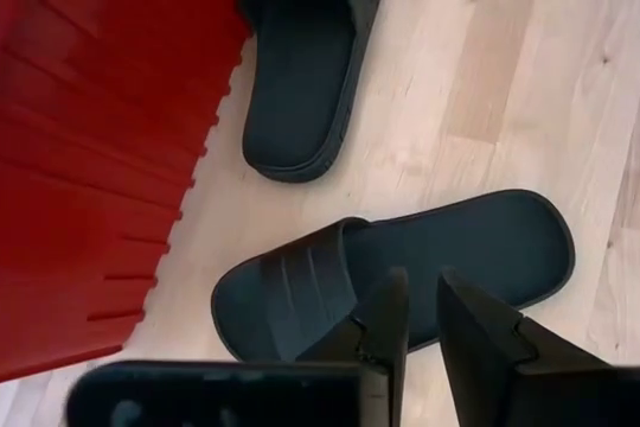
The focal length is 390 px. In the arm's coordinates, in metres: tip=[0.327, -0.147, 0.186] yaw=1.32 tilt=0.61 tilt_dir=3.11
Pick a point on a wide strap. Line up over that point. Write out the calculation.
Wide strap: pixel (306, 282)
Spot straight below the gripper: (426, 302)
Offset right in the picture ≈ -0.077 m
Offset up in the picture ≈ 0.012 m
Picture right, in the arm's axes = (cos(yaw), sin(yaw)) = (cos(1.32), sin(1.32)) = (0.248, 0.969)
Picture up, in the arm's axes = (-sin(yaw), cos(yaw)) = (-0.969, 0.248)
Move = offset right * picture right + offset up * picture up = -0.077 * (0.248, 0.969) + 0.012 * (-0.969, 0.248) = (-0.031, -0.072) m
New position = tip + move = (0.327, -0.147) + (-0.031, -0.072) = (0.296, -0.219) m
Length of the move = sqrt((-0.031)^2 + (-0.072)^2) = 0.078 m
Lined up already (within 0.02 m)? 0.078 >= 0.02, so no
